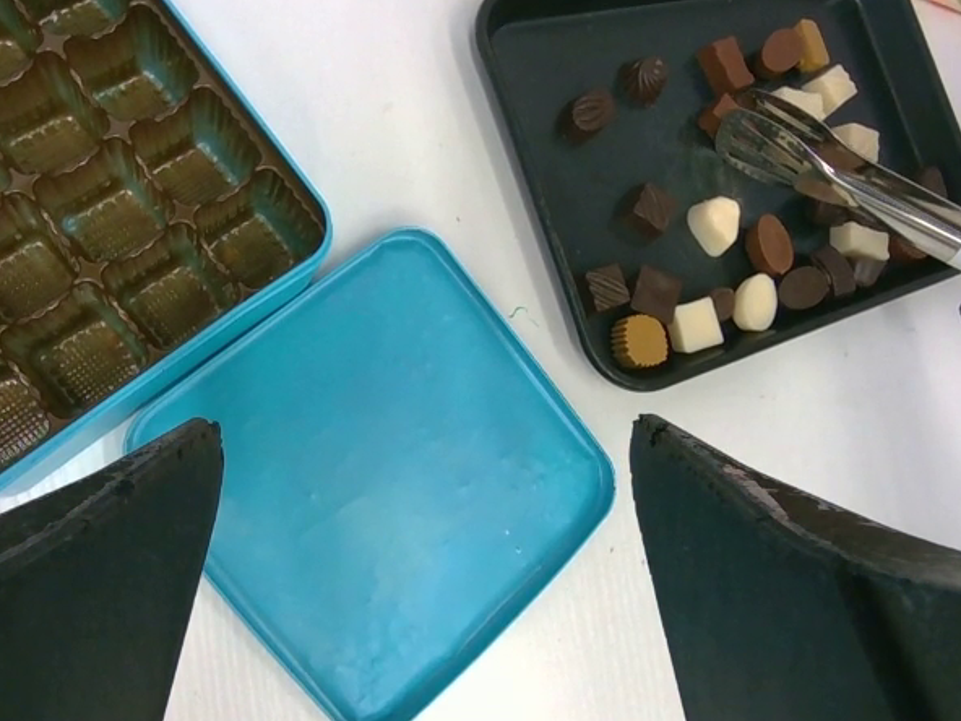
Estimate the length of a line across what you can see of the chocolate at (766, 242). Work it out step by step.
Actual size: about 3.3 cm
Opposite edges: (751, 227), (789, 265)
Apparent size = sqrt((789 - 751)^2 + (265 - 227)^2) = 54 px
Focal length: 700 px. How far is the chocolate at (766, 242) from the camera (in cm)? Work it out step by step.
Depth = focal length * actual size / apparent size = 700 * 3.3 / 54 = 42.8 cm
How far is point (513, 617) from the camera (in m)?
0.341
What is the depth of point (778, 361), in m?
0.429
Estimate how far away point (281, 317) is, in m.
0.335
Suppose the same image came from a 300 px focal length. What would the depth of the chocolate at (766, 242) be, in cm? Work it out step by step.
Depth = focal length * actual size / apparent size = 300 * 3.3 / 54 = 18.3 cm
